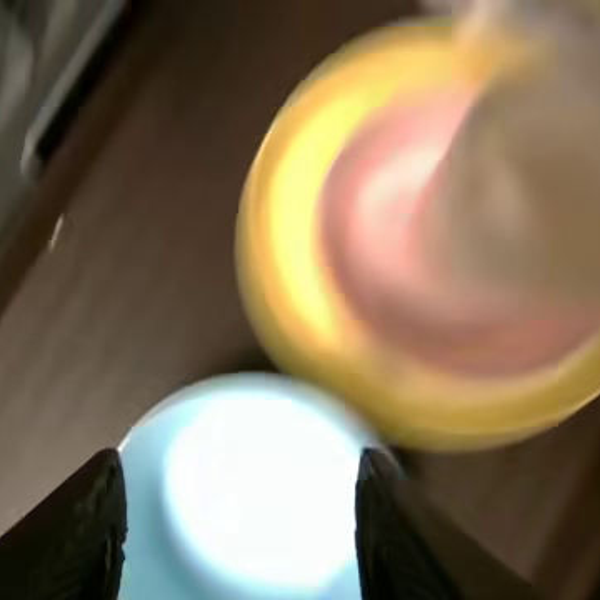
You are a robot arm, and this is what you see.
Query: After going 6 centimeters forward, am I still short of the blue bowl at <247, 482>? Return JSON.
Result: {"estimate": true}
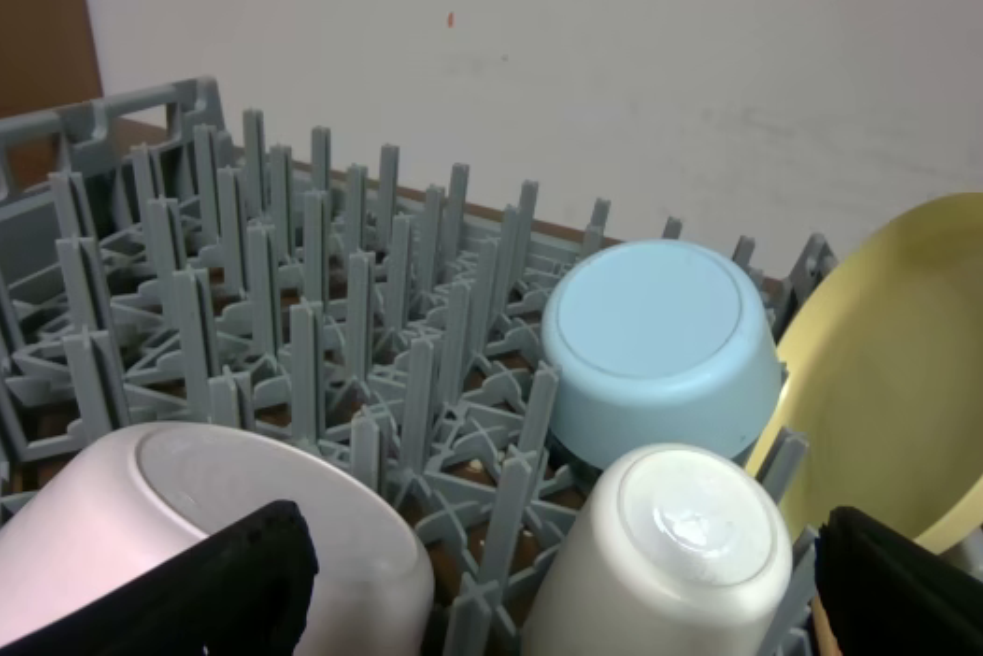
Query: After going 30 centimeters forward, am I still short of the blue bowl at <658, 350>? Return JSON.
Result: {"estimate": false}
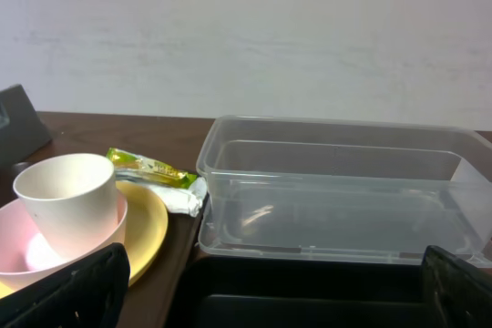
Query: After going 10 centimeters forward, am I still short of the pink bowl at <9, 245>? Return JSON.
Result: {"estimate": true}
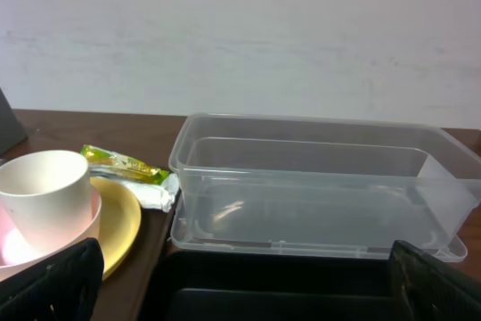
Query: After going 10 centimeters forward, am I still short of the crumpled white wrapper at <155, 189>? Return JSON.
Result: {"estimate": true}
